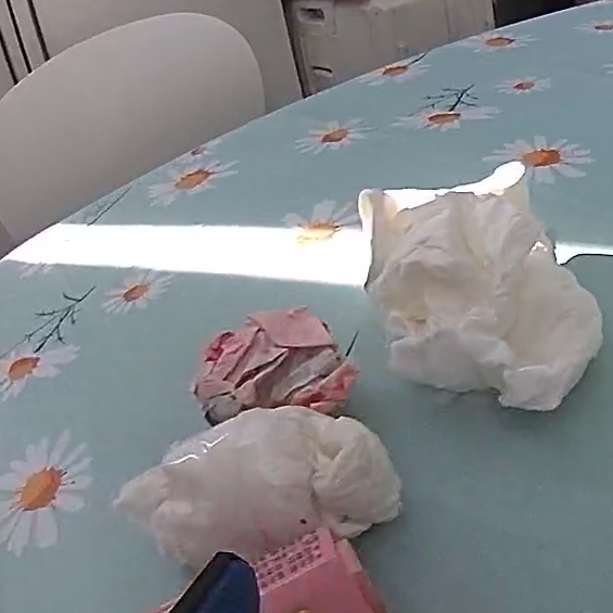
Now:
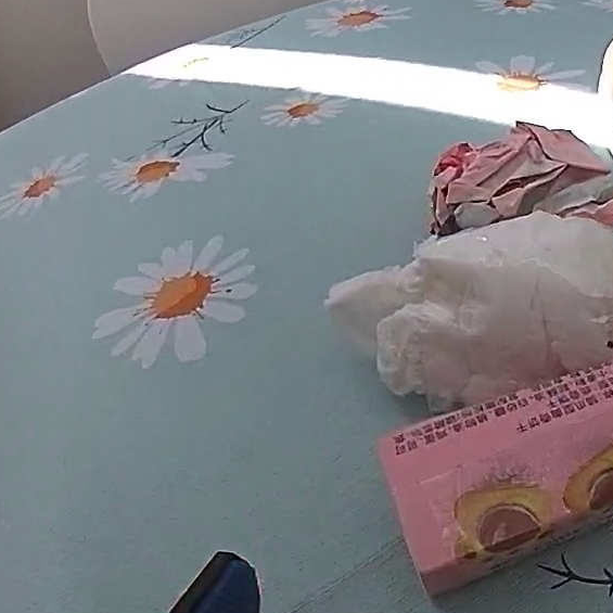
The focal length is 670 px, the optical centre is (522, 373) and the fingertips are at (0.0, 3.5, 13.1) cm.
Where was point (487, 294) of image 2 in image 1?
[208, 491]
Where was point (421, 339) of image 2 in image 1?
[175, 528]
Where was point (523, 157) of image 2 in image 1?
[254, 350]
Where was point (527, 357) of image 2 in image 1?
[248, 537]
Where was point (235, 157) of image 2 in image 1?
[81, 349]
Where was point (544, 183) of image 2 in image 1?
[270, 371]
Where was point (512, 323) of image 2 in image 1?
[229, 513]
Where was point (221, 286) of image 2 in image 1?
[68, 479]
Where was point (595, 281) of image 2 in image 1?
[281, 471]
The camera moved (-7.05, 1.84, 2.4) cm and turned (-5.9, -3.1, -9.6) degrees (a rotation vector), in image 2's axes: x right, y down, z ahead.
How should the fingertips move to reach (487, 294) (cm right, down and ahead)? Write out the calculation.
Match in image 1: (208, 491)
Lens distortion: too large to triangulate
Depth: about 14.6 cm
Right of the camera = (x - centre x) * depth / focal length = (487 - 522) * 14.6 / 670 = -0.8 cm
Down from the camera = (y - centre y) * depth / focal length = (294 - 373) * 14.6 / 670 = -1.7 cm
From the fingertips = (right, down, depth) - fingertips = (-0.8, -1.7, 14.6) - (0.0, 3.5, 13.1) = (-0.8, -5.2, 1.5) cm
Between the fingers? no
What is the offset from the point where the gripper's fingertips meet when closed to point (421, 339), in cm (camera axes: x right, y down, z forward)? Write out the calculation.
Match in image 1: (175, 528)
Lens distortion: too large to triangulate
Depth: about 15.3 cm
Right of the camera = (x - centre x) * depth / focal length = (421 - 522) * 15.3 / 670 = -2.3 cm
Down from the camera = (y - centre y) * depth / focal length = (339 - 373) * 15.3 / 670 = -0.8 cm
From the fingertips = (right, down, depth) - fingertips = (-2.3, -0.8, 15.3) - (0.0, 3.5, 13.1) = (-2.3, -4.3, 2.2) cm
Between the fingers? no
